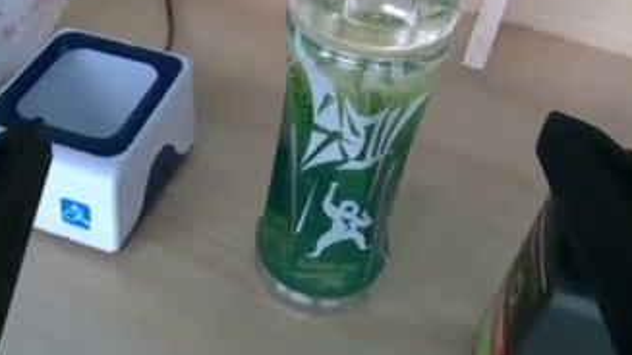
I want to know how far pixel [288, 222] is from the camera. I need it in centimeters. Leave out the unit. 29.8
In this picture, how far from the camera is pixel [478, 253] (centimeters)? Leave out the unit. 38.4
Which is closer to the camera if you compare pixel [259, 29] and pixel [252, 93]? pixel [252, 93]
